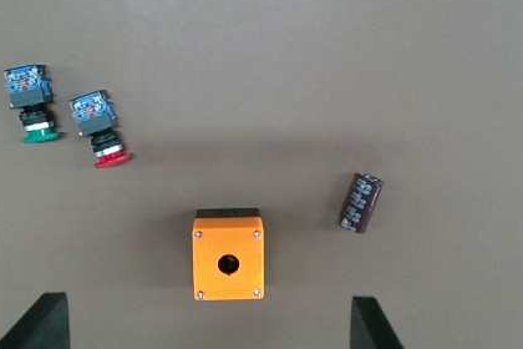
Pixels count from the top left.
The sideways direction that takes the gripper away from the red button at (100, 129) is right.
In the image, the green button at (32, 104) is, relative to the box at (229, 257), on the left.
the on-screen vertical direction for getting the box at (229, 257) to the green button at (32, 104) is up
